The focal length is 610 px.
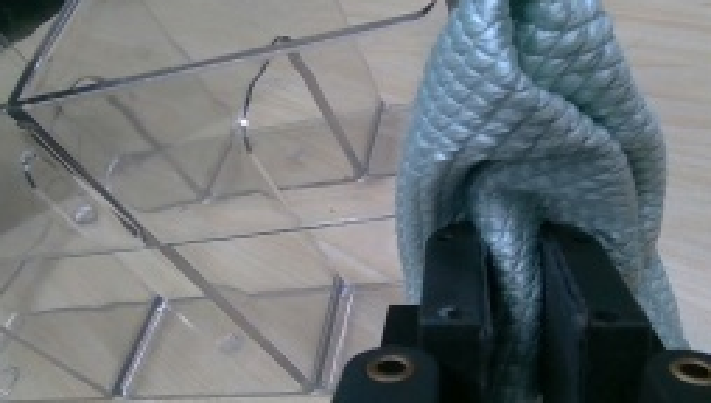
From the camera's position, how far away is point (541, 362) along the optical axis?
0.281 feet

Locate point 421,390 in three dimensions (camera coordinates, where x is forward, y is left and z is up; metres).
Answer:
(0.062, -0.007, -0.020)

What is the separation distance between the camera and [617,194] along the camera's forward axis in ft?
0.29

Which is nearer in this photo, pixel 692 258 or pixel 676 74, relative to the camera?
pixel 692 258

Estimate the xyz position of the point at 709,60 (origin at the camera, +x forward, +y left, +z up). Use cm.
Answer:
(24.0, -14.9, 6.0)

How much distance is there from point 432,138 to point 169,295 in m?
0.20

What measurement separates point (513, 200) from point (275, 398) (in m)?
0.14

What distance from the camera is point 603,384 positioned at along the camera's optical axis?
67 millimetres

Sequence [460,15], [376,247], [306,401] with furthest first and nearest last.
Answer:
[376,247]
[306,401]
[460,15]

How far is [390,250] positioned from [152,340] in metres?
0.10

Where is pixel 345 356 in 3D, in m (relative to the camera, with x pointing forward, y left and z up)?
(0.206, 0.003, -0.052)

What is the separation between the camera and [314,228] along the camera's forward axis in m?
0.26

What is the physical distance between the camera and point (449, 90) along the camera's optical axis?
86 millimetres

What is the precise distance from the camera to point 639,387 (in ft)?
0.22

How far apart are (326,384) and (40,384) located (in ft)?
0.40

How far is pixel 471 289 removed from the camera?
77 mm

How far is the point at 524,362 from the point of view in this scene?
0.09 metres

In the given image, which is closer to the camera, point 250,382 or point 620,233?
point 620,233

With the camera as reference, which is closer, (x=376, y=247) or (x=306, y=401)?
(x=306, y=401)

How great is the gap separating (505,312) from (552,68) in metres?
0.04

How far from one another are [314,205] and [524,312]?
0.18m

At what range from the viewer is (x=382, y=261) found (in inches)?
9.05

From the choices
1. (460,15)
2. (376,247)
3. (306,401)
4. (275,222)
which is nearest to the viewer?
(460,15)
